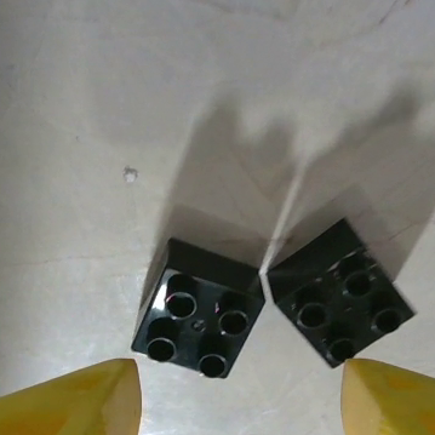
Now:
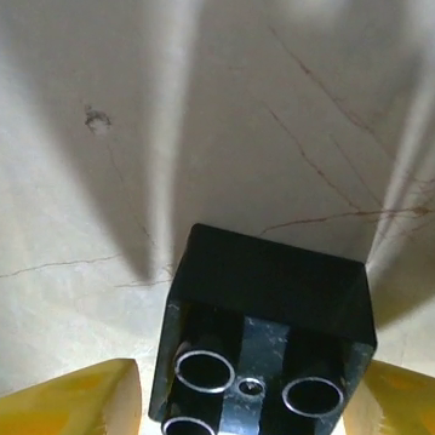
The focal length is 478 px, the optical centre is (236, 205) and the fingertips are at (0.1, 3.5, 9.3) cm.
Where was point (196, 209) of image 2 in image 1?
[173, 229]
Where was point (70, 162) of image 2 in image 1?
[107, 195]
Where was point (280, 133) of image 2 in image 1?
[225, 194]
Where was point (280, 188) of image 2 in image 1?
[221, 222]
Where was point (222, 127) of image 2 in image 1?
[196, 187]
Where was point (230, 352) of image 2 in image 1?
[195, 295]
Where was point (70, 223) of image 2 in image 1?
[94, 232]
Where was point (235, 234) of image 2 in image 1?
[192, 245]
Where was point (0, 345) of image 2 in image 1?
[12, 317]
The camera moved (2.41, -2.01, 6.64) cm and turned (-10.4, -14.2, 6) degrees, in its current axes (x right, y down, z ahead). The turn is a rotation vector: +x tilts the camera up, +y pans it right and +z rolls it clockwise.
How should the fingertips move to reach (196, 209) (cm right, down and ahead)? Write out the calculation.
Same point in image 1: (173, 229)
Lens distortion: small
Without the rotation = (173, 229) rotated by (10.4, 14.2, -6) degrees = (290, 142)
Parallax in x = 290 − 196 = 94 px
Pixels from centre = 290 − 236 = 54 px
Depth = (focal length × move right − pixels from centre × move ahead) ÷ parallax = (478 × 2.41 − 54 × 6.64) ÷ 94 = (1151.98 − 358.56) ÷ 94 = 793.42 ÷ 94 = 8.4 cm
Right of the camera = (x − centre x) × depth ÷ focal length = (196 − 236) × 8.4 ÷ 478 = -0.7 cm
Down from the camera = (y − centre y) × depth ÷ focal length = (209 − 205) × 8.4 ÷ 478 = 0.1 cm
Offset = (right, down, depth) − fingertips = (-0.7, 0.1, 8.4) − (0.1, 3.5, 9.3) = (-0.8, -3.4, -0.9) cm
Would closing now pinch that exact spot? no
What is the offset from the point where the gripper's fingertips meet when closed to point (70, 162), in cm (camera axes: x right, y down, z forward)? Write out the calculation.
Same point in image 1: (107, 195)
Lens distortion: small
Without the rotation = (107, 195) rotated by (10.4, 14.2, -6) degrees = (223, 116)
Parallax in x = 223 − 70 = 153 px
Pixels from centre = 223 − 236 = -13 px
Depth = (focal length × move right − pixels from centre × move ahead) ÷ parallax = (478 × 2.41 − (-13) × 6.64) ÷ 153 = (1151.98 − (-86.32)) ÷ 153 = 1238.3 ÷ 153 = 8.1 cm
Right of the camera = (x − centre x) × depth ÷ focal length = (70 − 236) × 8.1 ÷ 478 = -2.8 cm
Down from the camera = (y − centre y) × depth ÷ focal length = (162 − 205) × 8.1 ÷ 478 = -0.7 cm
Offset = (right, down, depth) − fingertips = (-2.8, -0.7, 8.1) − (0.1, 3.5, 9.3) = (-2.9, -4.2, -1.2) cm
Would closing now pinch that exact spot? no
